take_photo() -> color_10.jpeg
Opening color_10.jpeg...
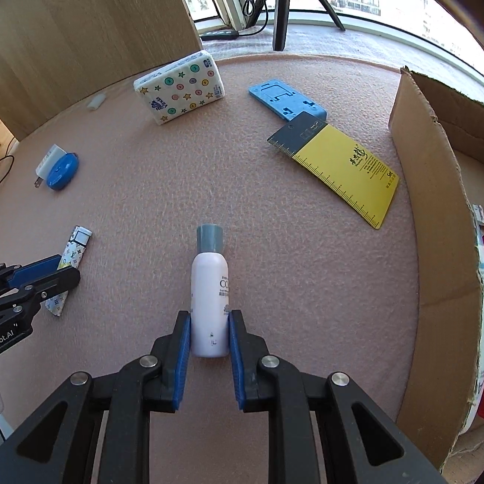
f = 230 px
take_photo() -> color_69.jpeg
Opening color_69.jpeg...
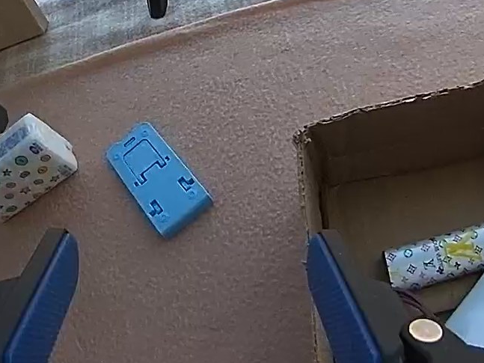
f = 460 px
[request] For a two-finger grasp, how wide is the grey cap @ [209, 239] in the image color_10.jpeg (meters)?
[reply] 0.014
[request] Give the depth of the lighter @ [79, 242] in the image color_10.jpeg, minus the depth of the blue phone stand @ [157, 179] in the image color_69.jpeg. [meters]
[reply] -0.106
